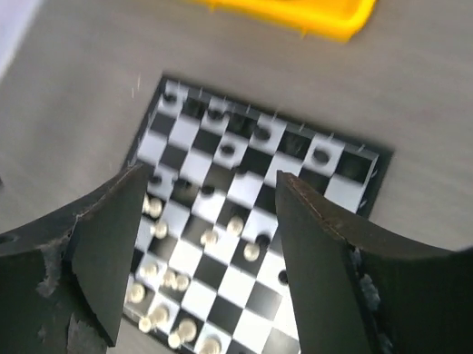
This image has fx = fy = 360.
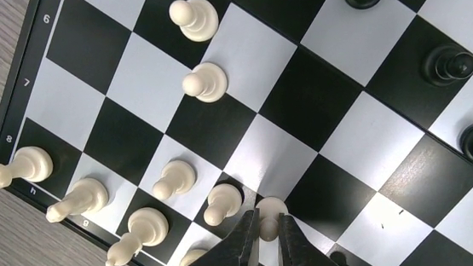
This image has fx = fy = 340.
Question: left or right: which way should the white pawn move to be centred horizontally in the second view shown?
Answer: Right

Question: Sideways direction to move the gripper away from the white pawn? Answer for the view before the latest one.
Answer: Right

